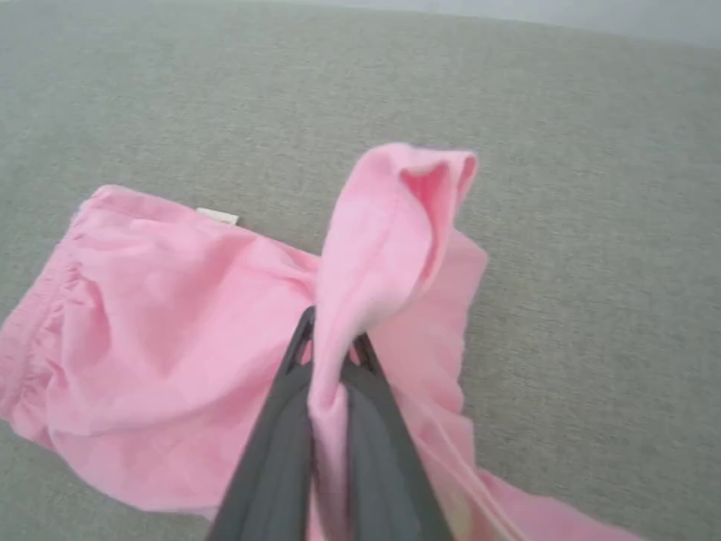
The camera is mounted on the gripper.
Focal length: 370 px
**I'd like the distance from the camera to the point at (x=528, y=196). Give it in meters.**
Approximately 0.226 m

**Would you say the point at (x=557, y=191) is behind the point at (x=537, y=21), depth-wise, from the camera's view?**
No

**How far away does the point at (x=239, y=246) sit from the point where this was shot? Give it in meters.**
Approximately 0.183 m

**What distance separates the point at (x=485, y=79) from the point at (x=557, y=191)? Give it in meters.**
Approximately 0.105 m

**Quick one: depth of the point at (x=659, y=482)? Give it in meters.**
Approximately 0.169 m

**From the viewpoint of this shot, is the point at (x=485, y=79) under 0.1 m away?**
No

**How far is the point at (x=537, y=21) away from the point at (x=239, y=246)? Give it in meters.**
Approximately 0.438 m

